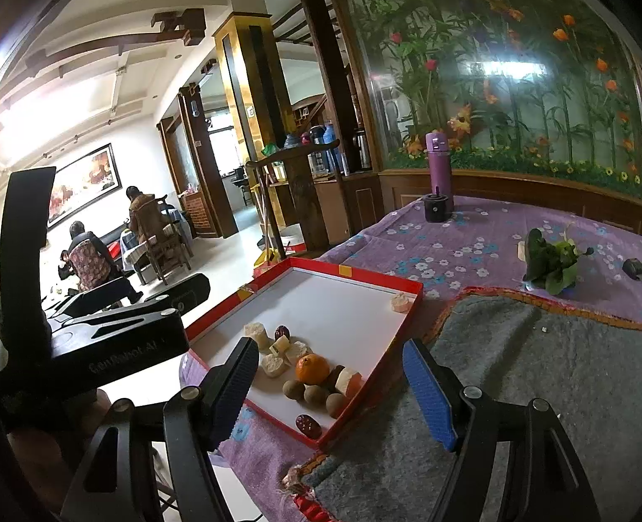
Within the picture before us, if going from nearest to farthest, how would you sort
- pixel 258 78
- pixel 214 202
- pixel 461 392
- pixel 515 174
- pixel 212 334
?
pixel 461 392
pixel 212 334
pixel 515 174
pixel 258 78
pixel 214 202

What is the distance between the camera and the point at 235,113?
212.6 cm

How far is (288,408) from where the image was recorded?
0.761 feet

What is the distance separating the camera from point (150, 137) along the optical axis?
3856mm

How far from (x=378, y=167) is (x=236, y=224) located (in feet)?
9.667

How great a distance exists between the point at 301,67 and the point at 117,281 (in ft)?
17.419

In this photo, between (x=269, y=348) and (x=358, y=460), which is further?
(x=269, y=348)

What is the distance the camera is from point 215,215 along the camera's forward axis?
379.4 centimetres

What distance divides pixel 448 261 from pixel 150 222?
3219 mm

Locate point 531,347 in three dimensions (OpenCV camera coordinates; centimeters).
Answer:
(24.6, 9.9, 21.3)

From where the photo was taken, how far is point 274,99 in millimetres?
2030

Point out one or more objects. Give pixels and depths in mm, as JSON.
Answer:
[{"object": "purple bottle", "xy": [437, 169], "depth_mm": 615}, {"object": "grey felt mat", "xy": [531, 384], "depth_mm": 174}, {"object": "red-rimmed white tray", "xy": [346, 271], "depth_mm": 428}]

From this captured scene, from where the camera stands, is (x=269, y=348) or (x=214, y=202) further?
(x=214, y=202)

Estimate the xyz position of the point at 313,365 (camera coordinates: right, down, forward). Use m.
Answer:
(-0.008, 0.106, 0.246)

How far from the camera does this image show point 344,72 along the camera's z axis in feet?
4.913

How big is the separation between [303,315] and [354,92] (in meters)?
1.787

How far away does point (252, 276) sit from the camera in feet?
7.767

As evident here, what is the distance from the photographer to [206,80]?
268.6 cm
